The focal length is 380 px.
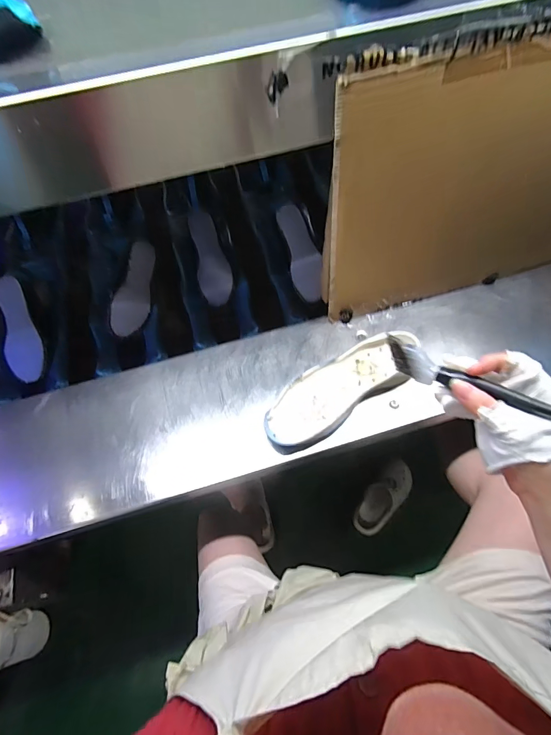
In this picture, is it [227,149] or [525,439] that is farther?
[227,149]

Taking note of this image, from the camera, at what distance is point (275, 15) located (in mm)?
429

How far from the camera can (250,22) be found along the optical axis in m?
0.432

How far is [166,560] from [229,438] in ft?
2.706

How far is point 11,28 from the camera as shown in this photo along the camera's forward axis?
335 millimetres

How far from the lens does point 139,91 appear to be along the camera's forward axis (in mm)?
717

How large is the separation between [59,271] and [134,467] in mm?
586

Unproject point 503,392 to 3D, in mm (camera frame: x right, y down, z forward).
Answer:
(189, 21, 316)

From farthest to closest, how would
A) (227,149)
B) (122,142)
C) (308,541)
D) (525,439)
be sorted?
(308,541)
(227,149)
(122,142)
(525,439)

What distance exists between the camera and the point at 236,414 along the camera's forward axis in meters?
0.621

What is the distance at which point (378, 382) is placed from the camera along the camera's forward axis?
61.1 cm

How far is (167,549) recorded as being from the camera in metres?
1.218

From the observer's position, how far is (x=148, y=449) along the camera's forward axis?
0.599 metres

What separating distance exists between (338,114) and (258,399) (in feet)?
1.329

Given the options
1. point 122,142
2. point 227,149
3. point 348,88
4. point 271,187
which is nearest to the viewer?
point 348,88

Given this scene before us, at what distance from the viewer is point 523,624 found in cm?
48.8

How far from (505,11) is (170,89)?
60.5 cm

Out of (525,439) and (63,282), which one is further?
(63,282)

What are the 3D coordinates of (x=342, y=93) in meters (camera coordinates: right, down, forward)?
(0.067, -0.274, 0.381)

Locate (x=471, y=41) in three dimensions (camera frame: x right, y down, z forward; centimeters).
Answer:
(19.1, -31.9, 37.2)

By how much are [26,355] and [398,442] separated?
103.7cm

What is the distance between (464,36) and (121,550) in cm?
133.6
